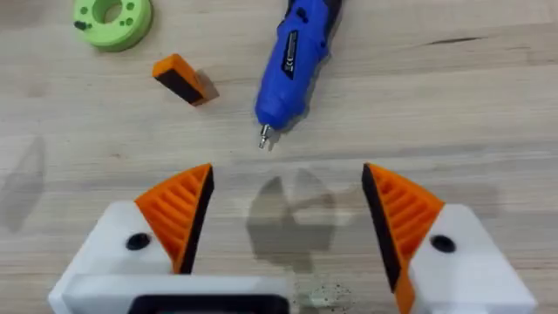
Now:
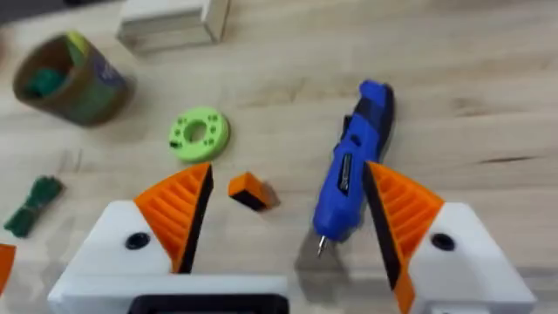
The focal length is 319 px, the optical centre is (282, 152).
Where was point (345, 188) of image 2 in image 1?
[290, 70]
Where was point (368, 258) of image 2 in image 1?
[313, 148]
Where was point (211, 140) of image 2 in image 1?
[129, 20]
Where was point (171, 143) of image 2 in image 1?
[76, 23]
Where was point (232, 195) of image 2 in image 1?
[157, 77]
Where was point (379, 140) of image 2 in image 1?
[328, 17]
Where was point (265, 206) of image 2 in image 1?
[201, 97]
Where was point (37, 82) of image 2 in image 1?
out of view
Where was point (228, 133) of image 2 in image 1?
[151, 11]
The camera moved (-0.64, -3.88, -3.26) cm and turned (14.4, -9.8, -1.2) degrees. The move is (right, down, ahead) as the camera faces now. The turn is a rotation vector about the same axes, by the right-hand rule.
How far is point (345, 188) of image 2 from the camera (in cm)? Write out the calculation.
Match in image 1: (290, 70)
Lens distortion: small
Corrected for the turn = (290, 70) rotated by (-14.4, 9.8, 1.2) degrees = (345, 152)
Parallax in y = 152 - 188 = -36 px
Pixels from centre = 152 - 152 = 0 px
Depth = (focal length * move down - pixels from centre * move ahead) / parallax = (319 * (-3.88) - 0 * (-3.26)) / (-36) = (-1237.72 - 0) / (-36) = -1237.72 / (-36) = 34.4 cm
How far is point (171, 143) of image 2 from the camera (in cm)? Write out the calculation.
Match in image 1: (76, 23)
Lens distortion: small
Corrected for the turn = (76, 23) rotated by (-14.4, 9.8, 1.2) degrees = (158, 113)
Parallax in y = 113 - 143 = -30 px
Pixels from centre = 113 - 152 = -39 px
Depth = (focal length * move down - pixels from centre * move ahead) / parallax = (319 * (-3.88) - (-39) * (-3.26)) / (-30) = (-1237.72 - 127.14) / (-30) = -1364.86 / (-30) = 45.5 cm
